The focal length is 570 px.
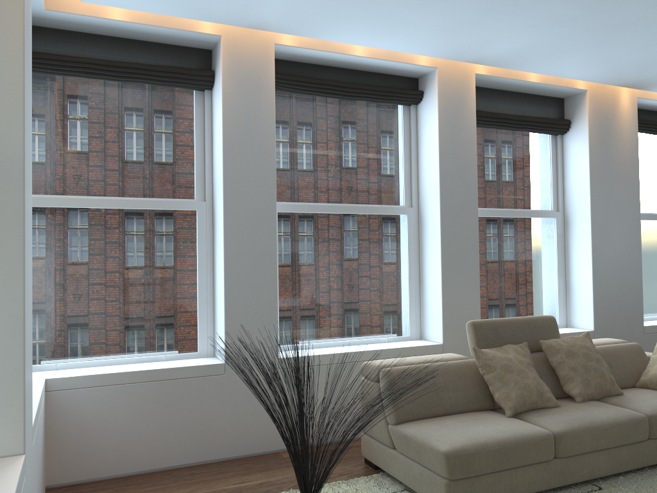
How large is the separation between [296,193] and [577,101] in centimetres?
307

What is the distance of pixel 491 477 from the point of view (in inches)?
122

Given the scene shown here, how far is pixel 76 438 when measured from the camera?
3604 mm

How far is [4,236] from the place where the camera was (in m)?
2.12

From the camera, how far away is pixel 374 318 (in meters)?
4.88

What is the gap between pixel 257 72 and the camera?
4165 millimetres

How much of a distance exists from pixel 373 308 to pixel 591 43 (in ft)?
8.79

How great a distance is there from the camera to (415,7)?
12.0ft

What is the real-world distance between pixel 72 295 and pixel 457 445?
270 centimetres

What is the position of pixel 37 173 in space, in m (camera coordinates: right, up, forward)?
(-1.99, 0.50, 3.89)

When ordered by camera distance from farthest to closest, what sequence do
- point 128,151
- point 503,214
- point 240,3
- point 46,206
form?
point 503,214 → point 128,151 → point 46,206 → point 240,3

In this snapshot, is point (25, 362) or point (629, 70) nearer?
point (25, 362)

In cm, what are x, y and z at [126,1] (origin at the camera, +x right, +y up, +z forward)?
(-125, 151, 350)

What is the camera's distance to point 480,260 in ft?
17.6

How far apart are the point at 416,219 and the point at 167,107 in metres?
2.29

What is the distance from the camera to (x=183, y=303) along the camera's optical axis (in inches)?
166

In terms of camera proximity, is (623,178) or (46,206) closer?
(46,206)

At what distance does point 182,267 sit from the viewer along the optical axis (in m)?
4.23

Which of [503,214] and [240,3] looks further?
[503,214]

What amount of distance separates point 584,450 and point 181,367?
2.60 meters

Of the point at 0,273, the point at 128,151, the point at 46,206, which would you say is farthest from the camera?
the point at 128,151

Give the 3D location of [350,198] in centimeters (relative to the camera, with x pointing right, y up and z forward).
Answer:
(19, 41, 486)

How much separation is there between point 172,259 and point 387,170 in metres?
2.01
